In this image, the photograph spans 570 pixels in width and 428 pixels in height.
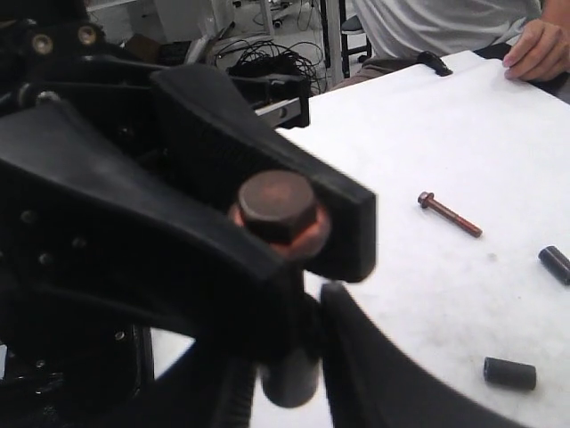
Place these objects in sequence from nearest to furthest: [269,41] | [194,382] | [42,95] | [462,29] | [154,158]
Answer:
[194,382]
[42,95]
[154,158]
[462,29]
[269,41]

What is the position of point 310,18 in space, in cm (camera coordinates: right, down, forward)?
(16.9, -122.8, 305.9)

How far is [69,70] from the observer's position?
0.410ft

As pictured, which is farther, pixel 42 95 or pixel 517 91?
pixel 517 91

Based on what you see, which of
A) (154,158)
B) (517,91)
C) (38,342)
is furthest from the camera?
(517,91)

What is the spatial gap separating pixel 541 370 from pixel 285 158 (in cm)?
33.9

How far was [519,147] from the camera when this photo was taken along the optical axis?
54.8cm

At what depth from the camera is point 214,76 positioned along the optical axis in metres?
0.131

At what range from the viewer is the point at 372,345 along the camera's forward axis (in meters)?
0.085

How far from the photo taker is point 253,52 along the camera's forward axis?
2.633m

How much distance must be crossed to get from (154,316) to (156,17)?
339.7 centimetres

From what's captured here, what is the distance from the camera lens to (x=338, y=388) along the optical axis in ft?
0.303

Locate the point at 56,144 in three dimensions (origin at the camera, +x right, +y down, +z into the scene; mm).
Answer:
(-51, -11, 98)

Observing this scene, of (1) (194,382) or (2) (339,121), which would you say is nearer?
(1) (194,382)

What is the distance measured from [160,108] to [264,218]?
57 mm

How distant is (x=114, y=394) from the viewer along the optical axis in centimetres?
37.1

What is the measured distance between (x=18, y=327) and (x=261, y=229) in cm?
37.2

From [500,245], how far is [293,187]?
408 mm

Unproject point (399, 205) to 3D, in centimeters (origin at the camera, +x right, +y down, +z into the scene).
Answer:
(13.0, 1.2, 50.1)

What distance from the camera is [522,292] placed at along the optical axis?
39.2cm

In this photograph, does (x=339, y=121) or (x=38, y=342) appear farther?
(x=339, y=121)

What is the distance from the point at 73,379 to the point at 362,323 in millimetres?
381

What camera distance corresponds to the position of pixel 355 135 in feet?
2.037
